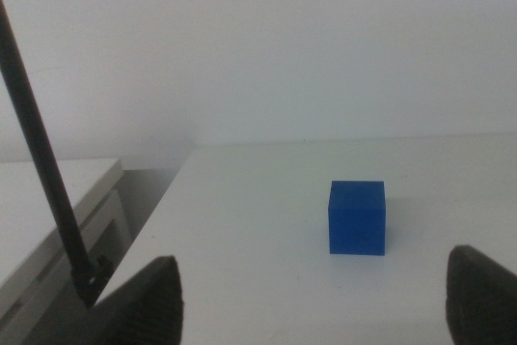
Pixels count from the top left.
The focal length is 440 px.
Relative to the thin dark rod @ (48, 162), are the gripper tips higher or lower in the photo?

lower

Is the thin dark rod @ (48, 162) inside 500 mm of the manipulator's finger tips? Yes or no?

yes

